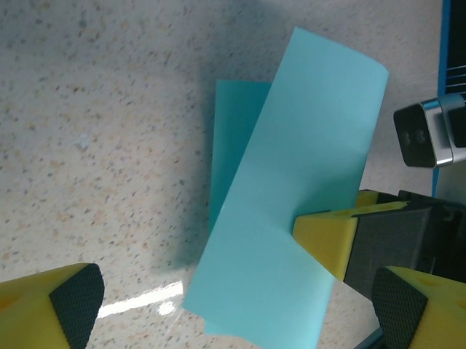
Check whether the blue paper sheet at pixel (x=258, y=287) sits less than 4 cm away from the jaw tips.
no
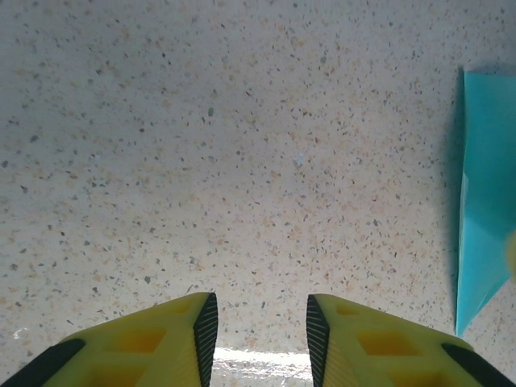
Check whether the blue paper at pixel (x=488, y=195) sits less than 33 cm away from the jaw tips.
yes
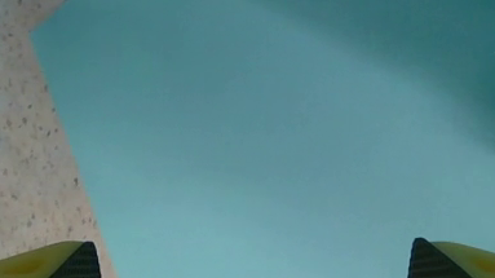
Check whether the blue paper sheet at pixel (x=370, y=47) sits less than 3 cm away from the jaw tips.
no
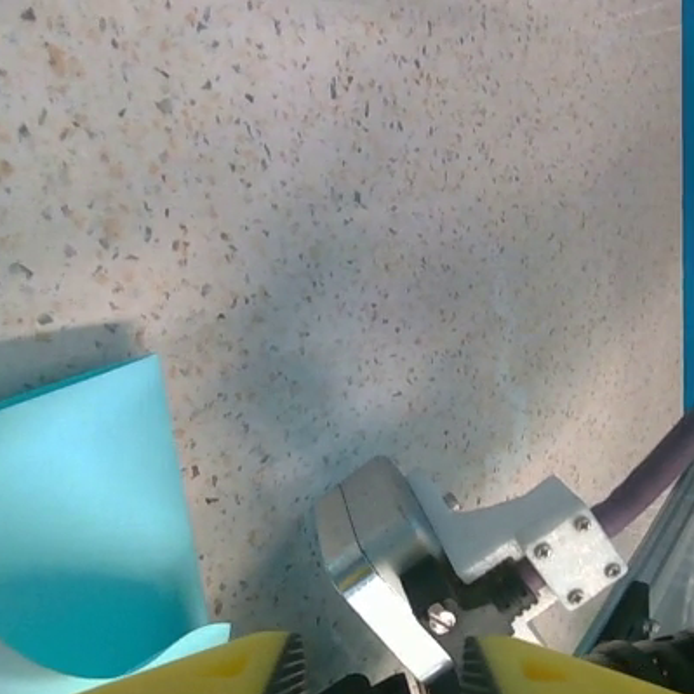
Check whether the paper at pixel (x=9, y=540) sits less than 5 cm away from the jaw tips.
no
